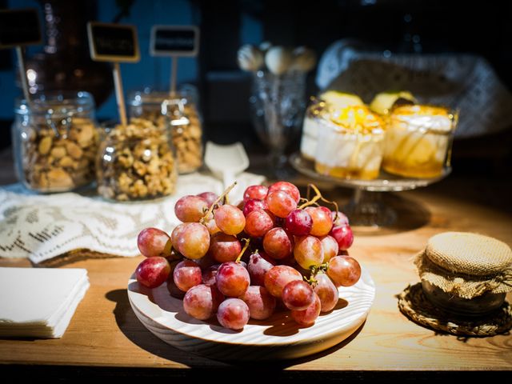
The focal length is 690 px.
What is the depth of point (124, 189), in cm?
86.8
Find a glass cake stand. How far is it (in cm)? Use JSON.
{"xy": [368, 192], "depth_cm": 98.0}
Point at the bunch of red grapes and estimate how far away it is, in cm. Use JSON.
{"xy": [251, 255], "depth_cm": 66.3}
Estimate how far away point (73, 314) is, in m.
0.706
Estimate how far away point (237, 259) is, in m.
0.650
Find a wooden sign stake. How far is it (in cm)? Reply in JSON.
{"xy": [119, 94], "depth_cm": 91.0}
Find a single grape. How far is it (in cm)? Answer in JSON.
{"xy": [202, 301], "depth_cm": 63.7}
